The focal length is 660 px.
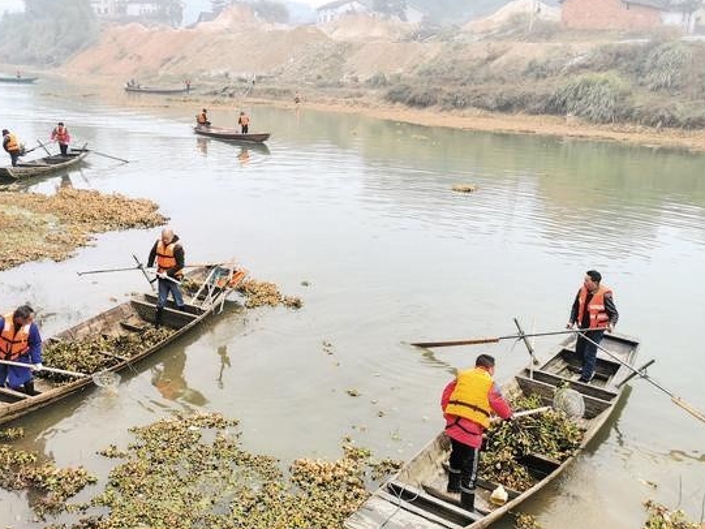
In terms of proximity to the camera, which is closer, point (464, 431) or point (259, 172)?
point (464, 431)

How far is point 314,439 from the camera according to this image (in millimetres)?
11130

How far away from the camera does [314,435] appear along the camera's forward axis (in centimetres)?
1126

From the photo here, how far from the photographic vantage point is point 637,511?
391 inches

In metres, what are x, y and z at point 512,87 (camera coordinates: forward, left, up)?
(61.39, -14.46, 15.96)

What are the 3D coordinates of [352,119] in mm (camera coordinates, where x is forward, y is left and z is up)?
(59214, 39, 12846)

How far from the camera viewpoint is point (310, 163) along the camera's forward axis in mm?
36680

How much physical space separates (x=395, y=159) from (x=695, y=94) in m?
29.4

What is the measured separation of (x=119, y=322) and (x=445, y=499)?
334 inches

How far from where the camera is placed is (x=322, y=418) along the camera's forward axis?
38.8 ft

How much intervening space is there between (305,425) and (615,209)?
2251cm

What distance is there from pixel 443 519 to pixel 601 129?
51.0 metres

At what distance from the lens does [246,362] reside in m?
13.8

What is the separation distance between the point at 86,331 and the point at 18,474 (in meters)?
4.29

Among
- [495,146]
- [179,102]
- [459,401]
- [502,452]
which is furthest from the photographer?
[179,102]

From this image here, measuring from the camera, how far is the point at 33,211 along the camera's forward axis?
23210mm

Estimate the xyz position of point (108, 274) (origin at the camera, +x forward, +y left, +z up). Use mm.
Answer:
(17950, 6712, -268)

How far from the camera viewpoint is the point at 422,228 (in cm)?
2457

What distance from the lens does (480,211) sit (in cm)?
2750

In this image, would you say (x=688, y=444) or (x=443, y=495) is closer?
(x=443, y=495)

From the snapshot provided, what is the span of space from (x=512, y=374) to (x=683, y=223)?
17.3 m

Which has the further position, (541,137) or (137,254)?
(541,137)

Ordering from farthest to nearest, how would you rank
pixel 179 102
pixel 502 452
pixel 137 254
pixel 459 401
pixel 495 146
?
pixel 179 102, pixel 495 146, pixel 137 254, pixel 502 452, pixel 459 401
